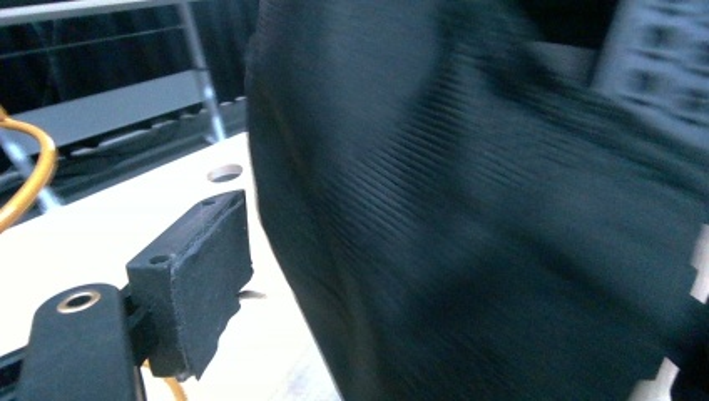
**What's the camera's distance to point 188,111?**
2113 millimeters.

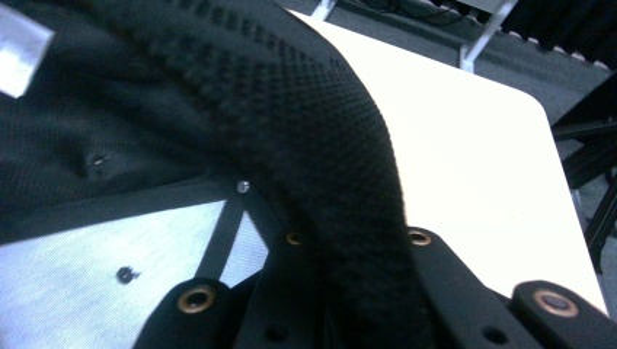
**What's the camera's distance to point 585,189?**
1164 millimeters.

